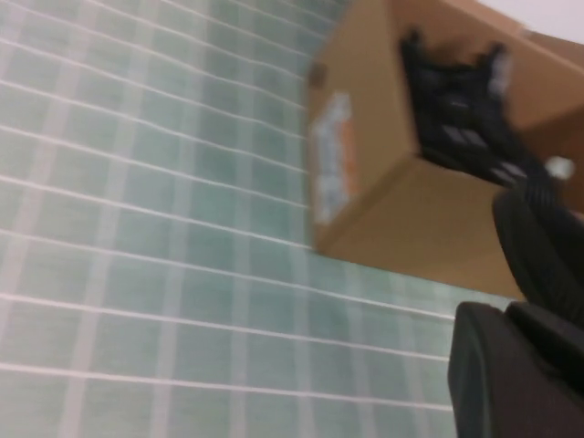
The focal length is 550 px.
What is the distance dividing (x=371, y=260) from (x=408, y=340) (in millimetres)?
67

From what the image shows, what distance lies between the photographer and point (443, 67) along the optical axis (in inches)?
19.70

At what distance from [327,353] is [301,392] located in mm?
36

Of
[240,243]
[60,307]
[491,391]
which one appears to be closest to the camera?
[491,391]

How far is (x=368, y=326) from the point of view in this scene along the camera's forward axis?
0.407 m

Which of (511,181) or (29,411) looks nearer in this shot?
(29,411)

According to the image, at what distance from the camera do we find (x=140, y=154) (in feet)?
1.311

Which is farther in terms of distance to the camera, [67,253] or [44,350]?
[67,253]

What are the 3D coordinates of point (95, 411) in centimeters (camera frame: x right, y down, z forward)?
(-10.3, 9.8, 29.5)

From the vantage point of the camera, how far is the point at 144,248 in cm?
36.0

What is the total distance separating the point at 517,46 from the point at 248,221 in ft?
1.039

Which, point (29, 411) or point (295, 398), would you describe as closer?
point (29, 411)

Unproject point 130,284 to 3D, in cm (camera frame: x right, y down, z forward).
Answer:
(-9.8, 3.5, 34.2)

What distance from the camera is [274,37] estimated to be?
1.801 feet

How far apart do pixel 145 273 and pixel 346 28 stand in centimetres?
26.6

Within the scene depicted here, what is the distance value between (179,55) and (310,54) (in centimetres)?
14.8

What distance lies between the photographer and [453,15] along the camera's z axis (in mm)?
489

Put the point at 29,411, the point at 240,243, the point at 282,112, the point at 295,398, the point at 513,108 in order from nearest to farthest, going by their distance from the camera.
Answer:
the point at 29,411
the point at 295,398
the point at 240,243
the point at 282,112
the point at 513,108

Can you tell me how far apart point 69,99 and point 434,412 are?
0.343 m

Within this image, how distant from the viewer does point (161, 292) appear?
348 mm

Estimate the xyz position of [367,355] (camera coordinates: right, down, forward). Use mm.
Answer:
(56, 91, 393)

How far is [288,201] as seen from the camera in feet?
1.441

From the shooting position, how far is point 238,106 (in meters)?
0.472
